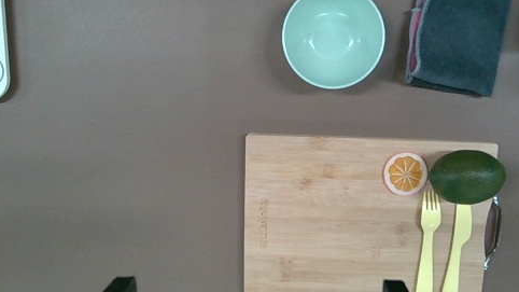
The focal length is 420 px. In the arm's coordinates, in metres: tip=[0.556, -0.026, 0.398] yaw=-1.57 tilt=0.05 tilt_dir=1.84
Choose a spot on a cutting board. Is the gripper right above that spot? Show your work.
Cutting board: pixel (321, 212)
Where the gripper would land: (293, 146)
Error right in the picture: about 0.037 m
Error up in the picture: about -0.089 m
Picture right, in the arm's axes = (cos(yaw), sin(yaw)) = (cos(-1.57), sin(-1.57)) = (0.001, -1.000)
Picture up, in the arm's axes = (-sin(yaw), cos(yaw)) = (1.000, 0.001)
Move = error right * picture right + error up * picture up = 0.037 * (0.001, -1.000) + (-0.089) * (1.000, 0.001) = (-0.089, -0.037) m
New position = tip + move = (0.556, -0.026) + (-0.089, -0.037) = (0.467, -0.063) m
Length of the move = sqrt((-0.089)^2 + (-0.037)^2) = 0.096 m
Lined up (within 0.02 m)? 0.096 >= 0.02, so no
